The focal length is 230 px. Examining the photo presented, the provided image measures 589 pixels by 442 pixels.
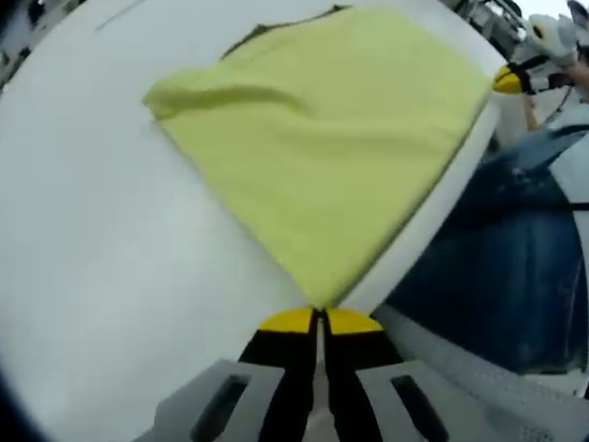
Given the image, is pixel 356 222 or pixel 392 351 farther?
pixel 356 222

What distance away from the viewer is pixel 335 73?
172mm

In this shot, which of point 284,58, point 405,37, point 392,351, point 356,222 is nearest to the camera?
point 392,351

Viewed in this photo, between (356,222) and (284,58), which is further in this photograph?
(284,58)

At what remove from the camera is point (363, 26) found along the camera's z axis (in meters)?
0.198

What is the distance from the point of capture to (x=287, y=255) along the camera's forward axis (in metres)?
0.136

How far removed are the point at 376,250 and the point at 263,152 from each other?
0.100m

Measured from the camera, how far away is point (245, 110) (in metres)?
0.155

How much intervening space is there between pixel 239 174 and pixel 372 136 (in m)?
0.104

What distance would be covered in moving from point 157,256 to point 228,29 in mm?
232

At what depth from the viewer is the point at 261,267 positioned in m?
0.135

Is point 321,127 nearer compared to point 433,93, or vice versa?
point 321,127

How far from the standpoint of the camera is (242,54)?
0.164 meters

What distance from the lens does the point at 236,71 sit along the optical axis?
0.162 metres

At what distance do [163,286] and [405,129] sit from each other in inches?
8.66

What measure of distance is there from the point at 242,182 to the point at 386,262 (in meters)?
0.109

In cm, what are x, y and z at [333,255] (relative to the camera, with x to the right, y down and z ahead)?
(2.4, 2.1, 13.9)

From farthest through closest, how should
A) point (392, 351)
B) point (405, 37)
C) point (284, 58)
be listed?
point (405, 37) → point (284, 58) → point (392, 351)

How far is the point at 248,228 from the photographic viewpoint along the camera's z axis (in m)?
0.138

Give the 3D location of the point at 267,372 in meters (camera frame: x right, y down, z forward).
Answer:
(-0.010, 0.049, 0.061)

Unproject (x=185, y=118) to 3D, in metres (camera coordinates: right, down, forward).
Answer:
(-0.084, -0.075, 0.146)

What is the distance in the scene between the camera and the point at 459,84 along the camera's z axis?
19.8cm
